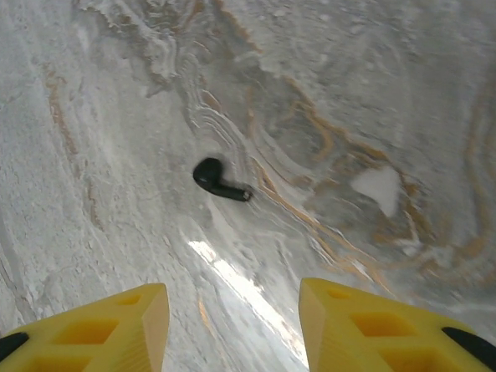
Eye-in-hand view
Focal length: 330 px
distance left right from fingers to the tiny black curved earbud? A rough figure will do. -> left 12 millimeters
